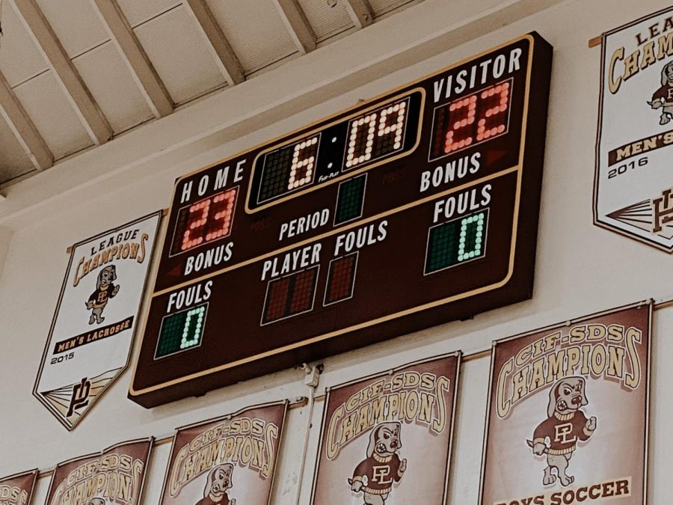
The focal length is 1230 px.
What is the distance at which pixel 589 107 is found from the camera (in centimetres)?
623

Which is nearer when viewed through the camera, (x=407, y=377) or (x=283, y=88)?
(x=407, y=377)

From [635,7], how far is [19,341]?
467cm

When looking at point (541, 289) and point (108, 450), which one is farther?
point (108, 450)

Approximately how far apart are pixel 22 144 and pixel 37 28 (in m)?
1.00

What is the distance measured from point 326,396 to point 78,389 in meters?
2.14

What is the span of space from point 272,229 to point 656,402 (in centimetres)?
263

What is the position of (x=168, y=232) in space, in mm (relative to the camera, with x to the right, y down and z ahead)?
(-1035, -124, 7578)

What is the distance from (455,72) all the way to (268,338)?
174cm

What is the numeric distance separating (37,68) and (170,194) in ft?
5.29

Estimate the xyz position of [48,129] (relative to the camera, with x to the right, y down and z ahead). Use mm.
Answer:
(-2164, -923, 9250)

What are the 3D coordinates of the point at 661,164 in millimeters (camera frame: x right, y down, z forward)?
(1476, -397, 5582)

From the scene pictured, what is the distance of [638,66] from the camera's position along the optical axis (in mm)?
6062

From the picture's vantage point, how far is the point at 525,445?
207 inches

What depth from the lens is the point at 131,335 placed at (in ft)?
25.1

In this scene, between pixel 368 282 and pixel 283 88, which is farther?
pixel 283 88

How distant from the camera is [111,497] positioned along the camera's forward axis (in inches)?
274

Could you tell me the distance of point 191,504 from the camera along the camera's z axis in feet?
21.2

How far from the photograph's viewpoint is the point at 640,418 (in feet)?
16.3

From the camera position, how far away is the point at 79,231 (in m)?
8.73

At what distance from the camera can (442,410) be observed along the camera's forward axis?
5.69m
